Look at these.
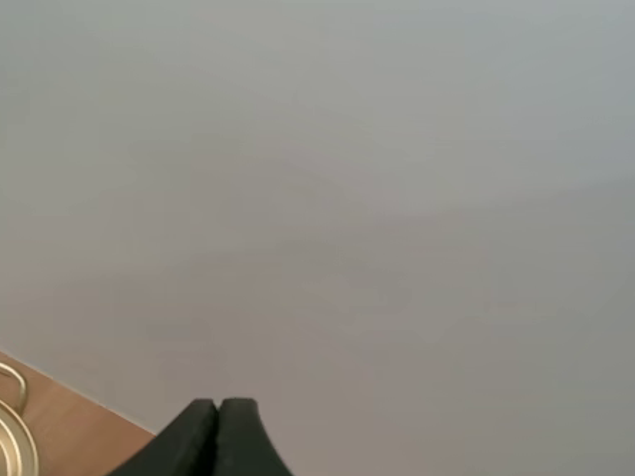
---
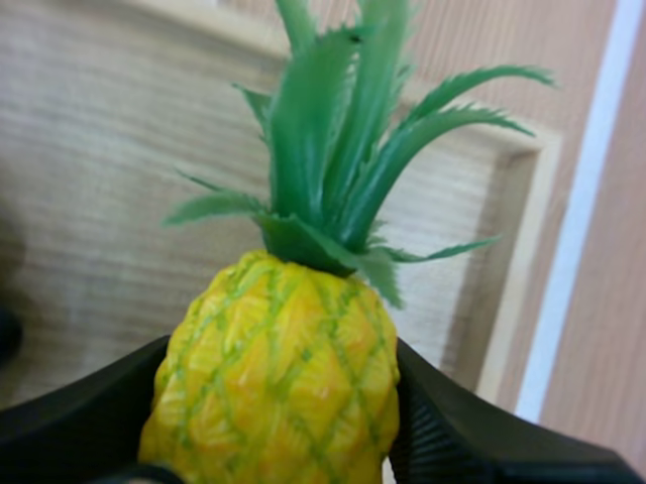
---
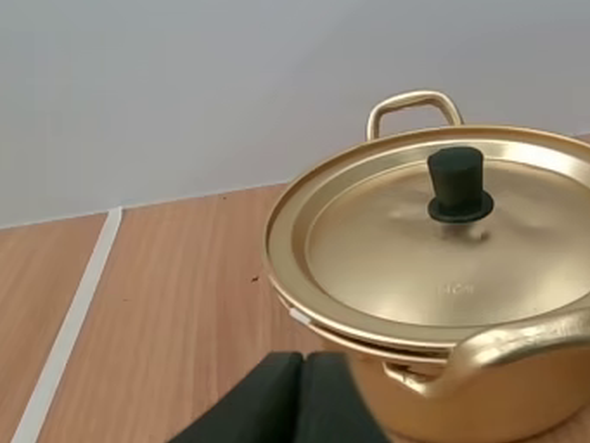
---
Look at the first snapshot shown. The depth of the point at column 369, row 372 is 45.9 cm.
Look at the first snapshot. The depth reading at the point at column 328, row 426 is 48.5 cm.
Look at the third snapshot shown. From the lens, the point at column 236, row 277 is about 41.1 cm away.
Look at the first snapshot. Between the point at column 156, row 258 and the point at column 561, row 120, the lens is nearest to the point at column 561, row 120.
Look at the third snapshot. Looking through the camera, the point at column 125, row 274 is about 43.6 cm away.
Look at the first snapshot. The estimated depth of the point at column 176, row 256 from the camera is 46.2 cm.
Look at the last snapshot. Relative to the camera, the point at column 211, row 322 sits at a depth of 37.8 cm.
